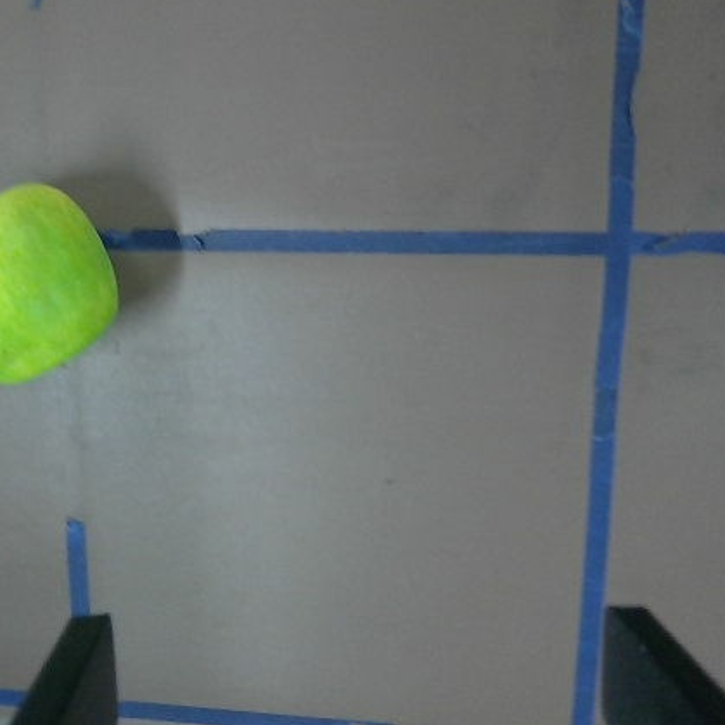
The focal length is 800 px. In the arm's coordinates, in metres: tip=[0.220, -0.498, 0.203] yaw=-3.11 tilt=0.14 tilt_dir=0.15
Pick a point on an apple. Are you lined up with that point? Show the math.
Apple: pixel (7, 291)
Where the gripper would land: (385, 408)
Offset right in the image ≈ -0.135 m
Offset up in the image ≈ 0.060 m
Image right, in the arm's axes = (cos(yaw), sin(yaw)) = (cos(-3.11), sin(-3.11)) = (-1.000, -0.032)
Image up, in the arm's axes = (-sin(yaw), cos(yaw)) = (0.032, -1.000)
Move = offset right * image right + offset up * image up = -0.135 * (-1.000, -0.032) + 0.060 * (0.032, -1.000) = (0.137, -0.056) m
New position = tip + move = (0.220, -0.498) + (0.137, -0.056) = (0.357, -0.554) m
Distance to move = sqrt(0.137^2 + (-0.056)^2) = 0.148 m
Lined up (within 0.02 m)? 0.148 >= 0.02, so no
